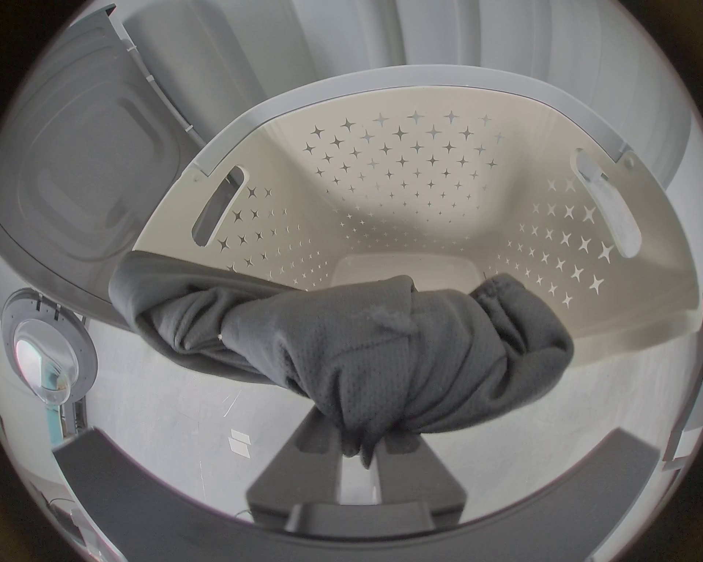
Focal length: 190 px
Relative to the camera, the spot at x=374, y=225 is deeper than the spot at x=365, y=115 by 6.7 in.
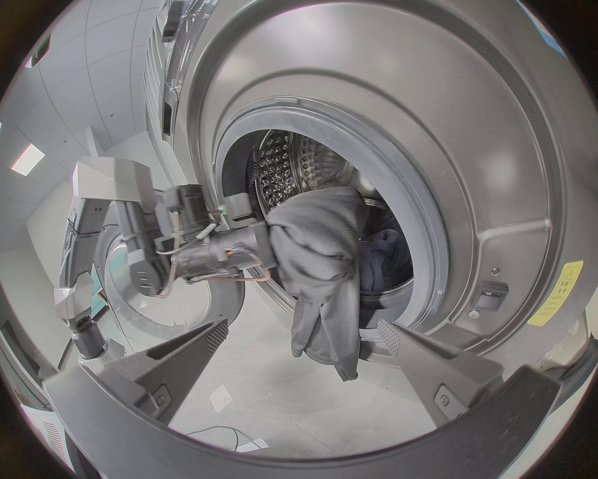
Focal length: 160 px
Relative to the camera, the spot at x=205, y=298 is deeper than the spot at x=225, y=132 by 8.5 in.
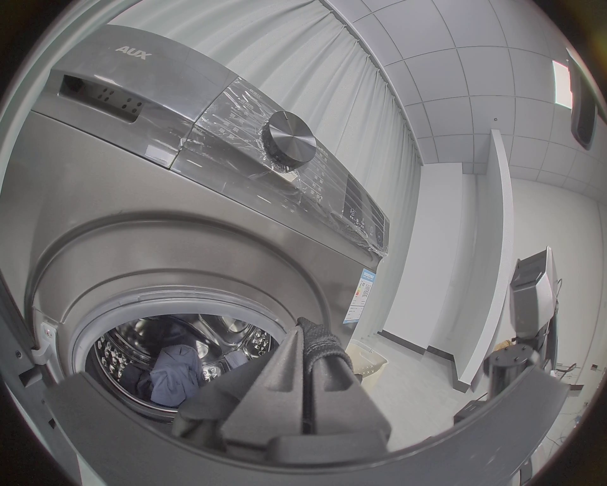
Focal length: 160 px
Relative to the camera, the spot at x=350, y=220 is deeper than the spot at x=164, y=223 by 4.9 in.
